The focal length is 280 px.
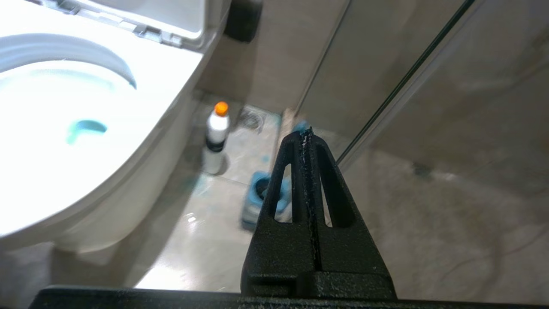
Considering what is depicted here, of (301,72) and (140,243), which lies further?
(301,72)

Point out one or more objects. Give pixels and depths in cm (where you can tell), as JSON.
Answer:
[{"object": "holder", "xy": [261, 198]}, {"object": "cleaner", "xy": [215, 137], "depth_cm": 75.4}]

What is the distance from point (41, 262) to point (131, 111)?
1.601ft

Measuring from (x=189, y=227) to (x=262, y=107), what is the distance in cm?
55.7

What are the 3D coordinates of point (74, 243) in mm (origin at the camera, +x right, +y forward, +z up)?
(-470, 634, -205)

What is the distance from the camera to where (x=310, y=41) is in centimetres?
87.2

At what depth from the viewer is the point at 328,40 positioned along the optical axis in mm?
853

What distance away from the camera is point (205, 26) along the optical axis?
22.01 inches

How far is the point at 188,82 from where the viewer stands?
0.561 meters

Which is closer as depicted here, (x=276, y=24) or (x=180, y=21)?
(x=180, y=21)

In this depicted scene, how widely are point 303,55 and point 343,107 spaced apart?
0.262 m

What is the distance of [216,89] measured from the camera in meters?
1.084

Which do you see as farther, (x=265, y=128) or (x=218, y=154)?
(x=265, y=128)

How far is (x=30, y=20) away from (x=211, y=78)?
0.574 metres

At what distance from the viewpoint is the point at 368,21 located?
77.7cm

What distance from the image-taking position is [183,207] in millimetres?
815

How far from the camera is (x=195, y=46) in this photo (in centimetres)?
59.3

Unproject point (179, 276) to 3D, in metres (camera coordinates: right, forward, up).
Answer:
(-0.253, 0.712, -0.314)
